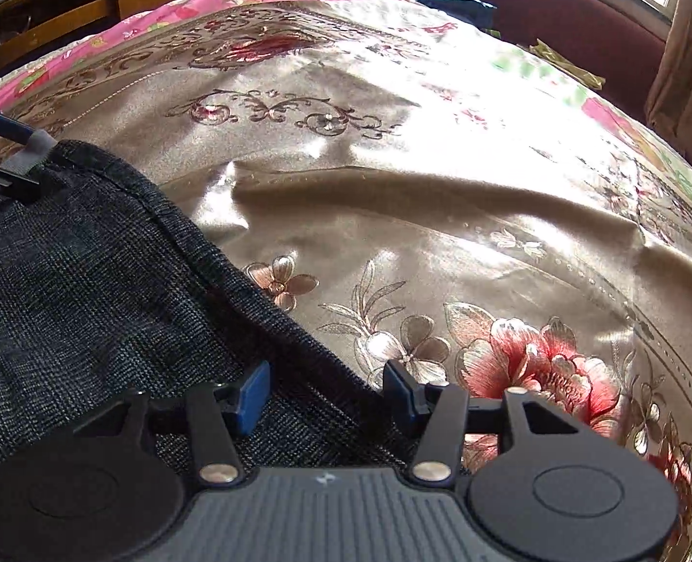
The 3D distance between point (x=484, y=260) and point (x=268, y=97) comes to 23.6 centimetres.
In terms of distance to the camera, between point (x=164, y=307) and point (x=556, y=191) the larger belongs to point (x=556, y=191).
Comparing point (x=321, y=518) and point (x=484, y=260), the more distant object is point (x=484, y=260).
For point (x=584, y=339) versus point (x=268, y=97), the deeper object is point (x=268, y=97).
The distance from the camera to point (x=322, y=10) comes out to 50.6 centimetres.
